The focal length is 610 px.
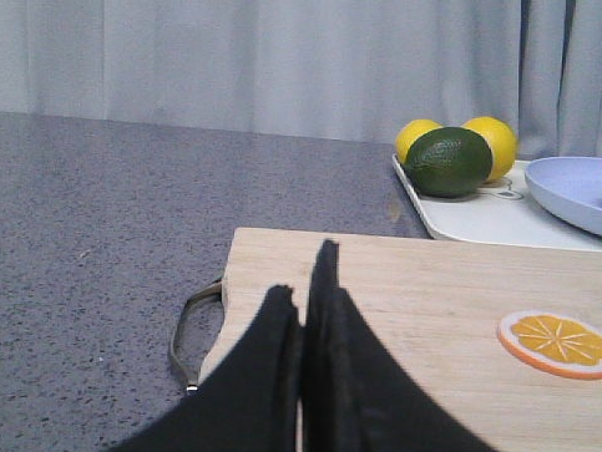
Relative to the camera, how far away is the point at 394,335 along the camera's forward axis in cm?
30.3

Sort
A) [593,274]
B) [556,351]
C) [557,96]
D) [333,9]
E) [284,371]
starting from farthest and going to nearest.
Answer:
1. [557,96]
2. [333,9]
3. [593,274]
4. [556,351]
5. [284,371]

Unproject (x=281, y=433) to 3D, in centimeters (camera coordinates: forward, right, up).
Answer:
(7.3, -0.2, -2.4)

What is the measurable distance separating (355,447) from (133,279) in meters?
0.315

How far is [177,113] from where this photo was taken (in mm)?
760

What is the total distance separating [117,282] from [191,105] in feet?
1.419

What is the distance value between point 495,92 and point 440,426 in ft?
2.415

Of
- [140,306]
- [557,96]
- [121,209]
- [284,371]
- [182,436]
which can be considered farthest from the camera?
[557,96]

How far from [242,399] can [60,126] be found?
715 millimetres

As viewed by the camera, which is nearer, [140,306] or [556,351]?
[556,351]

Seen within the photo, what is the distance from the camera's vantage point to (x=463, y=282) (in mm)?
368

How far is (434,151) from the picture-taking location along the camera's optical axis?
21.42 inches

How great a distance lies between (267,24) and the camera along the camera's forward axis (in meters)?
0.720

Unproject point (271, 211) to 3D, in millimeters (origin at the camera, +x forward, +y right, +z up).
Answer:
(505, -25, 12)

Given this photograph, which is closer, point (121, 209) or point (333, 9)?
point (121, 209)

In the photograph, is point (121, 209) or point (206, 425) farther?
point (121, 209)

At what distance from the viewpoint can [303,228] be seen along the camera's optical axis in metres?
0.470

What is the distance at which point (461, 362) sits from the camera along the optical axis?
28.6 cm

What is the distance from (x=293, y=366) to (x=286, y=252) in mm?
284

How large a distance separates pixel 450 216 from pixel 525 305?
0.185m

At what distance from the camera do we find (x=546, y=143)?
0.789 metres

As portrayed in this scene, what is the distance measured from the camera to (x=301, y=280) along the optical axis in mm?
348

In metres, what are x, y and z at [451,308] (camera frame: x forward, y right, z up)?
(0.334, 0.082, -0.045)
